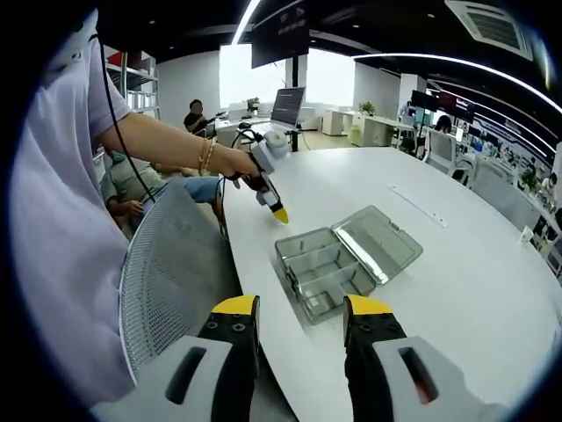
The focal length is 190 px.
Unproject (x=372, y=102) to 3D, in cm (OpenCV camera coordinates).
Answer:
(240.7, -346.2, 463.2)

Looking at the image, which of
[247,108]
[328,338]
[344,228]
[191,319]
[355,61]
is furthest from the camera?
[355,61]

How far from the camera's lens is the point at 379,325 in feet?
0.226

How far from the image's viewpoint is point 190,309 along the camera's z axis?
20.6 centimetres

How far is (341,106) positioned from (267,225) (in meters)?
5.203

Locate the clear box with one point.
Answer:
(345, 260)

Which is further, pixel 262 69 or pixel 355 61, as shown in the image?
pixel 355 61

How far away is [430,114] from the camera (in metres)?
2.741

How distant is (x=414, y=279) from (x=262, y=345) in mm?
314

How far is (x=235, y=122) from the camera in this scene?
213.3cm

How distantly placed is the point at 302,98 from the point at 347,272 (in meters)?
0.879

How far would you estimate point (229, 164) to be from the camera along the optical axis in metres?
0.328

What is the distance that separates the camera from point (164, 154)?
0.843 ft

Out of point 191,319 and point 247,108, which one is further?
point 247,108

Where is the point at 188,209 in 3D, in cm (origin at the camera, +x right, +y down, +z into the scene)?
(-22.1, -0.9, 33.8)

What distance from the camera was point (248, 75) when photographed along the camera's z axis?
321.2cm

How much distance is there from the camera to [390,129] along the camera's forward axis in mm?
3791

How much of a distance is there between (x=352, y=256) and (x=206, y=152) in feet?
1.074
